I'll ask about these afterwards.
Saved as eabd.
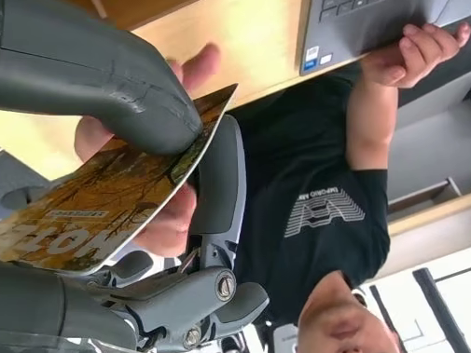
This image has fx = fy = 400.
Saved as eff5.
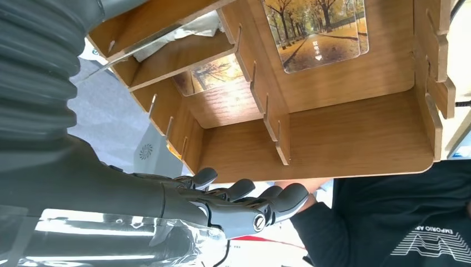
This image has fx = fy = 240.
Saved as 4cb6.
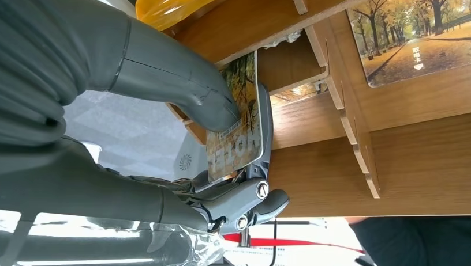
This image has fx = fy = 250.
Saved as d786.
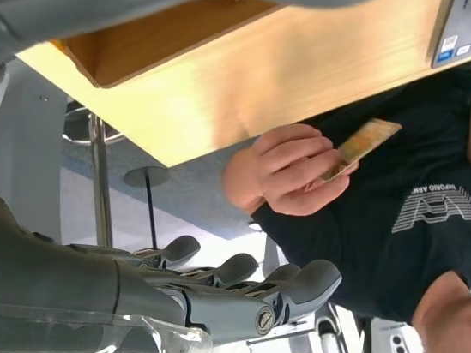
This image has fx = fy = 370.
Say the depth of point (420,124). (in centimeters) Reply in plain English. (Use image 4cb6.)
Along the camera's viewing axis, point (420,124) is 17.1 cm out.

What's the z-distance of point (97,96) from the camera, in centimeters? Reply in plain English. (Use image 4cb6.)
Point (97,96) has a depth from the camera of 189.0 cm.

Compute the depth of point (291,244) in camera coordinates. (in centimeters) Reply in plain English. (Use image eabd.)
The range from the camera to point (291,244) is 76.8 cm.

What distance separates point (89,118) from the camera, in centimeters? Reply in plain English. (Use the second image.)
The picture puts point (89,118) at a depth of 234.5 cm.

